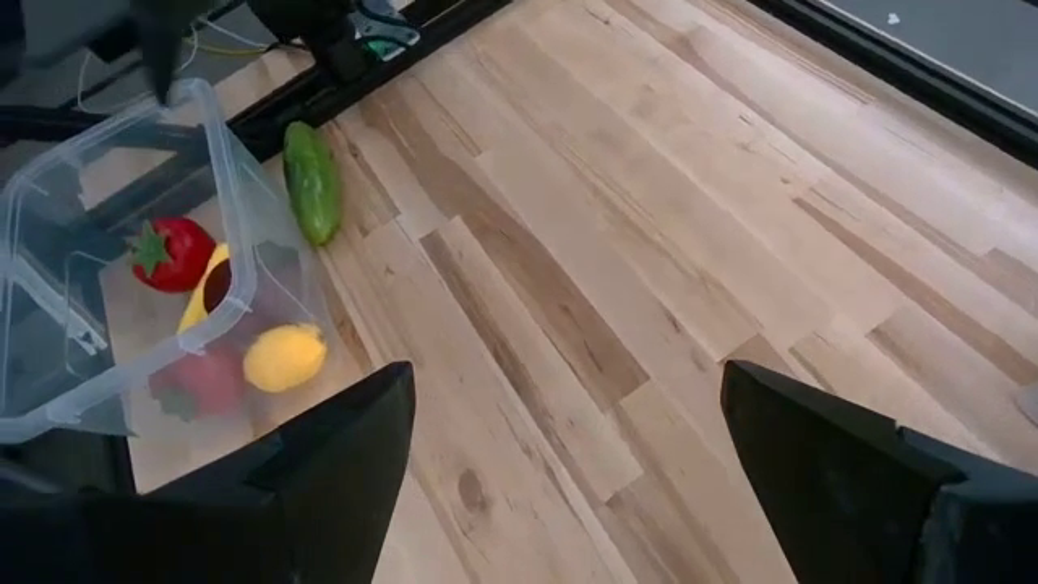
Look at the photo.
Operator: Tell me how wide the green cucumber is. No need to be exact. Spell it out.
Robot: five centimetres
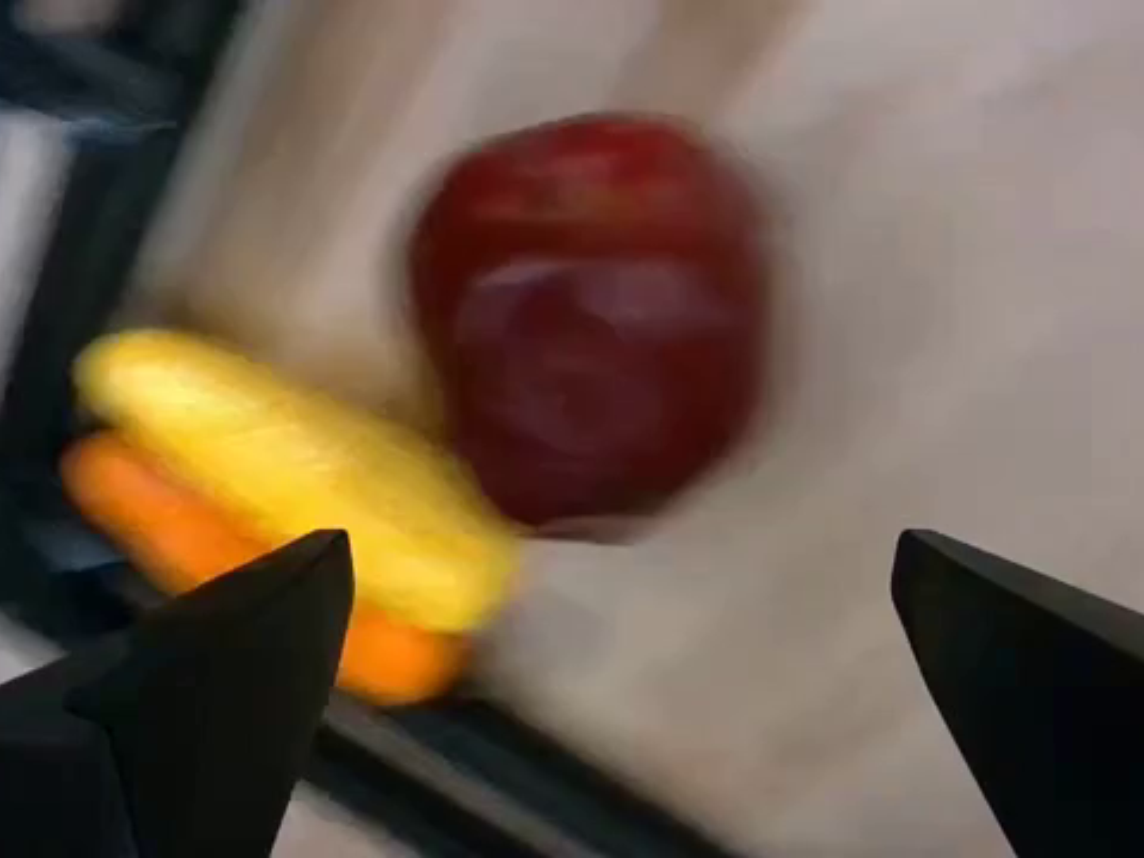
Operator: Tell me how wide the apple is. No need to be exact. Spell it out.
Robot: six centimetres
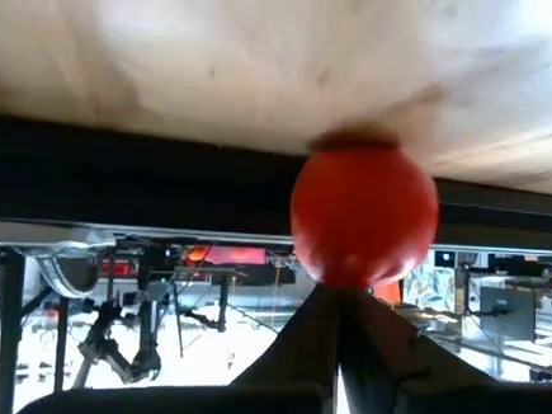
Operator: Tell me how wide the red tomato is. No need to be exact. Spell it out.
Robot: three centimetres
